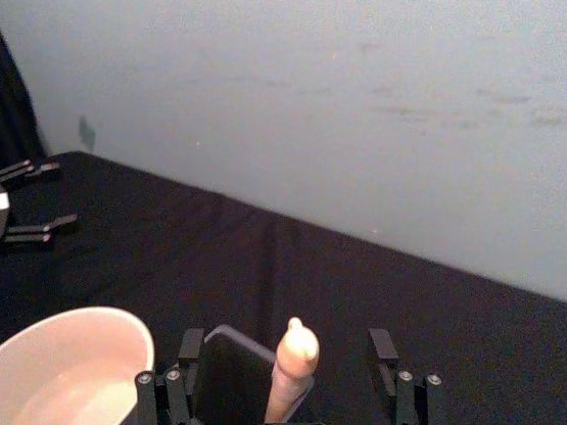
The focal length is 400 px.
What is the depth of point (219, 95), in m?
0.53
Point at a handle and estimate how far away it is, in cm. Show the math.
Position in the image: (290, 377)
Edges: (272, 368), (312, 376)
Span in pixels = sqrt((312 - 272)**2 + (376 - 368)**2) = 41 px
True span ~ 1.7 cm
Distance from the camera = focal length * true span / span in pixels = 400 * 1.7 / 41 = 16.6 cm
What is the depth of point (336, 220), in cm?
50.4
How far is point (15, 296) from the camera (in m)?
0.46
